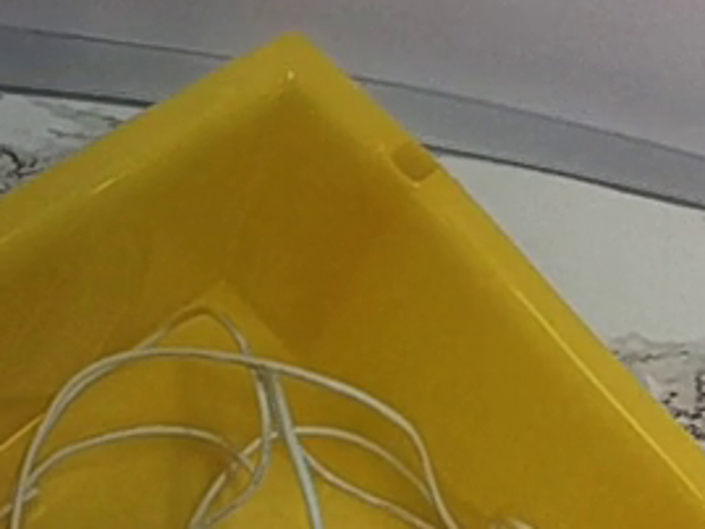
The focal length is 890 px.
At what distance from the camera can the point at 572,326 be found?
0.146 meters

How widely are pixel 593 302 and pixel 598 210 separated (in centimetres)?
3.4

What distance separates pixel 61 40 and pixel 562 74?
15.3 centimetres

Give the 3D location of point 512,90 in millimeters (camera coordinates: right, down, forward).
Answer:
(51, -57, 280)

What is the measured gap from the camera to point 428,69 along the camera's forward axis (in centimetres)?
27.3

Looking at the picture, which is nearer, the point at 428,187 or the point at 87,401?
the point at 428,187

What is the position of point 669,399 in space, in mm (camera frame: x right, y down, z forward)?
(92, 37, 242)

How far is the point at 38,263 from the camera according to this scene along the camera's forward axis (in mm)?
132

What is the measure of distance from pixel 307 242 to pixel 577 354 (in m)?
0.059

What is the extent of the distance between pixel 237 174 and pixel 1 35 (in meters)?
0.126

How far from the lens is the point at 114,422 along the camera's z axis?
0.624 ft

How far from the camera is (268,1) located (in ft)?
0.807

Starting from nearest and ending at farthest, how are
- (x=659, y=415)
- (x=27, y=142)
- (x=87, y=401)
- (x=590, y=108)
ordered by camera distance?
(x=659, y=415) < (x=87, y=401) < (x=27, y=142) < (x=590, y=108)

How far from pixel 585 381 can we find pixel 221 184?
7.5 cm

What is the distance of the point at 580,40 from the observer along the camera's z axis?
10.21 inches

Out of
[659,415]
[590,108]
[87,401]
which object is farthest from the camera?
[590,108]

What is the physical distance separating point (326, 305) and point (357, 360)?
1.4cm

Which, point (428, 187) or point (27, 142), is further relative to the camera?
point (27, 142)

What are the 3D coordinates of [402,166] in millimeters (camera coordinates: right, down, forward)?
(8, -17, 150)

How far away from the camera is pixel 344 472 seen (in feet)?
0.653

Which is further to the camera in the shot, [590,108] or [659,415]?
[590,108]

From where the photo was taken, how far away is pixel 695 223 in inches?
10.92

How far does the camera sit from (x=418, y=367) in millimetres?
173
